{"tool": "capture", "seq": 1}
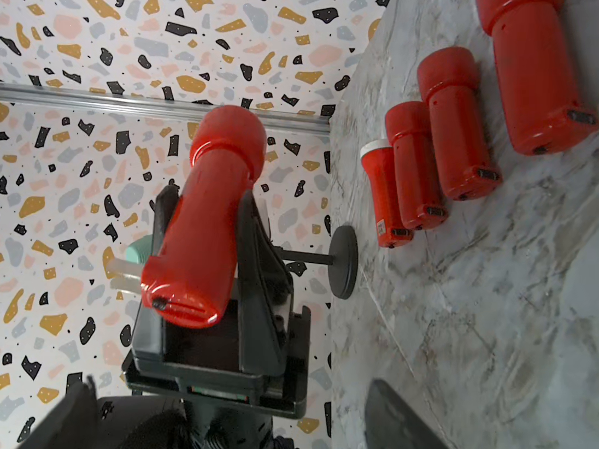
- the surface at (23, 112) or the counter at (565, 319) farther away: The surface at (23, 112)
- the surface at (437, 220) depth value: 38.0 cm
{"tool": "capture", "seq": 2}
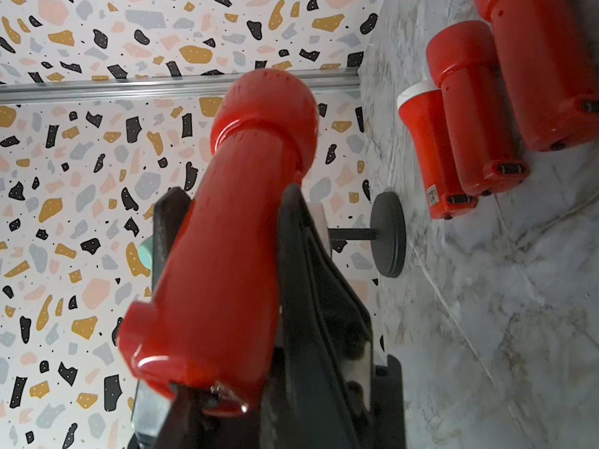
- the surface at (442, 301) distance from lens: 42.1 cm
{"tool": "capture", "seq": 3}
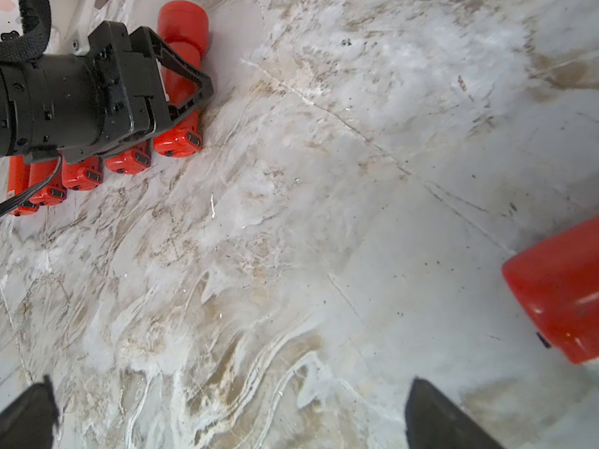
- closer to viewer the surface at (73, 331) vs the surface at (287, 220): The surface at (287, 220)
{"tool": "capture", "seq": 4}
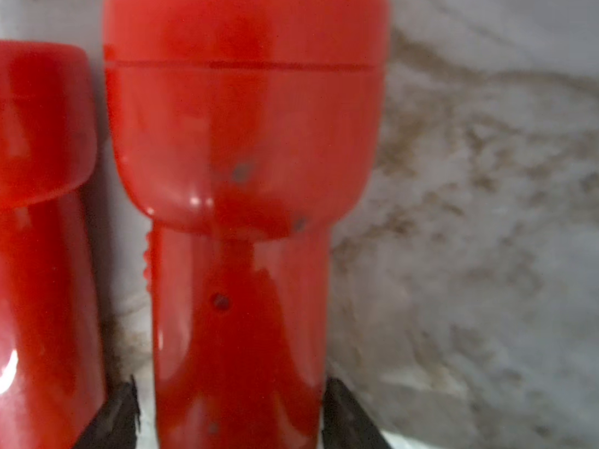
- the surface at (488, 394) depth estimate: 9.4 cm
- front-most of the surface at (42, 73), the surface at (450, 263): The surface at (42, 73)
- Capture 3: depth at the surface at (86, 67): 20.2 cm
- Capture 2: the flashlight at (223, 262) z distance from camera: 9.9 cm
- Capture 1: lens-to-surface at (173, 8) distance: 59.0 cm
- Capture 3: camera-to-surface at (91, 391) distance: 30.8 cm
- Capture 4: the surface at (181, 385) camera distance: 6.7 cm
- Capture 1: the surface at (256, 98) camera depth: 82.2 cm
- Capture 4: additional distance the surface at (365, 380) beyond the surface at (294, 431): 2.5 cm
